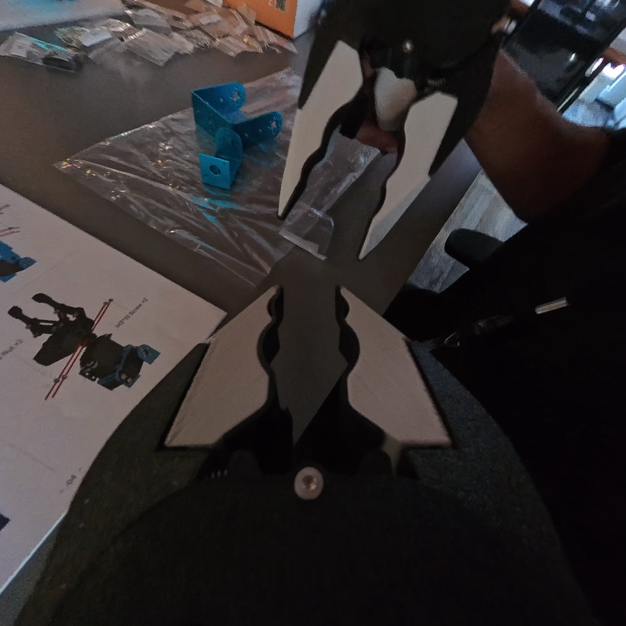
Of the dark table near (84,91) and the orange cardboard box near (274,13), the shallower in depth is the dark table.
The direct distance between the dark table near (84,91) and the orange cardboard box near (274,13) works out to 12.5 inches.
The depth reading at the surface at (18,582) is 3.9 inches.
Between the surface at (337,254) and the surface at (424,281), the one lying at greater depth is the surface at (424,281).
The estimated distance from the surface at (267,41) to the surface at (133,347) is 17.8 inches.
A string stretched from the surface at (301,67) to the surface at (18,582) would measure 20.8 inches.
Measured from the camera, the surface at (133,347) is 5.9 inches away.
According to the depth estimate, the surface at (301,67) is 14.5 inches from the camera.
